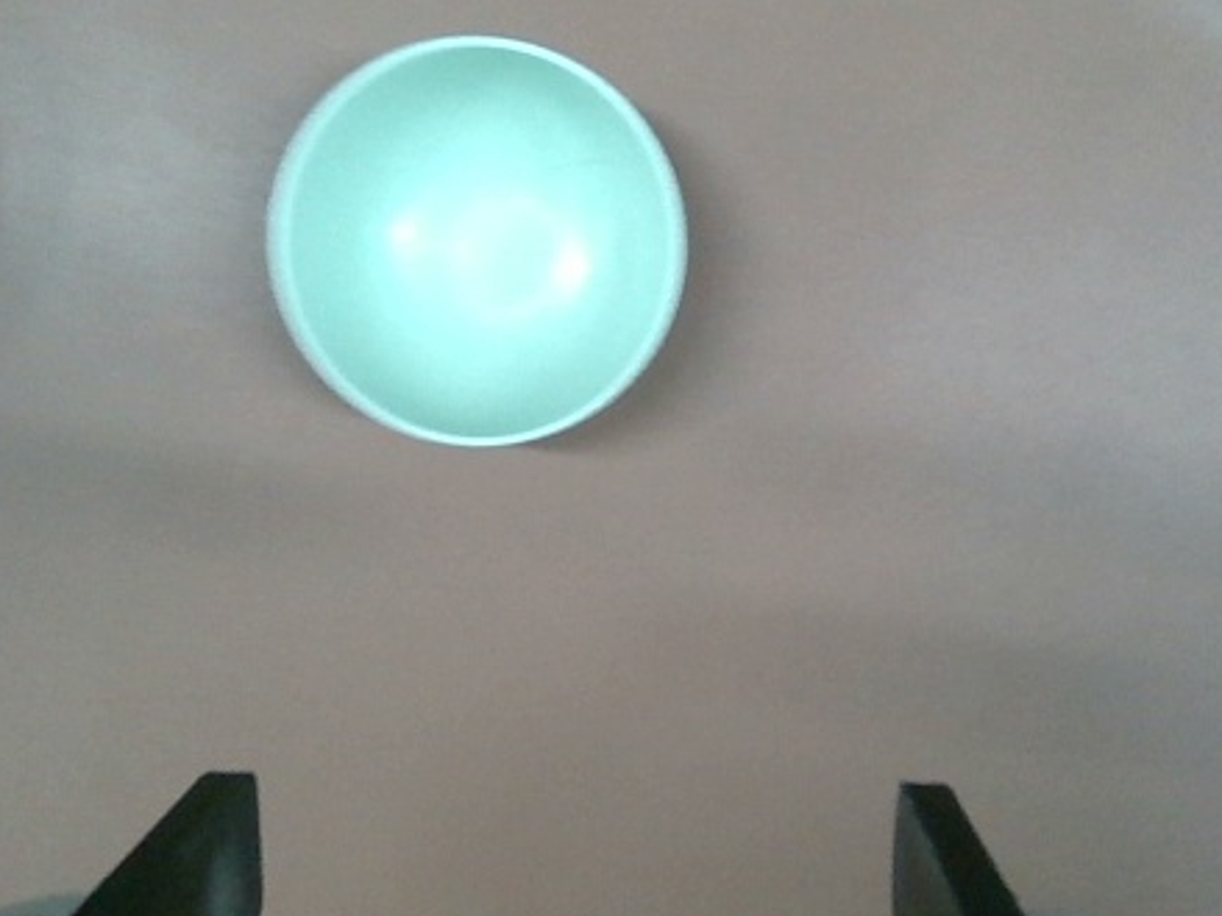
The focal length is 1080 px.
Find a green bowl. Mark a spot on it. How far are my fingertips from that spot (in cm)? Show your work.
Where the fingertips would meet: at (578, 840), depth ≈ 16.4 cm
Green bowl: at (474, 224), depth ≈ 40.3 cm
Ahead = object depth − fingertip depth = 40.3 − 16.4 = 23.9 cm
Right of the fingertips ≈ -5.4 cm
Down from the fingertips ≈ -14.0 cm
Straight-line distance = √(ahead² + right² + down²) = √(23.9² + (-5.4)² + (-14.0)²) = 28.2 cm
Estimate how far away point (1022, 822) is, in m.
0.445
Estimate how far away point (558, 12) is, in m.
0.407
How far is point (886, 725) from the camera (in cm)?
43.9
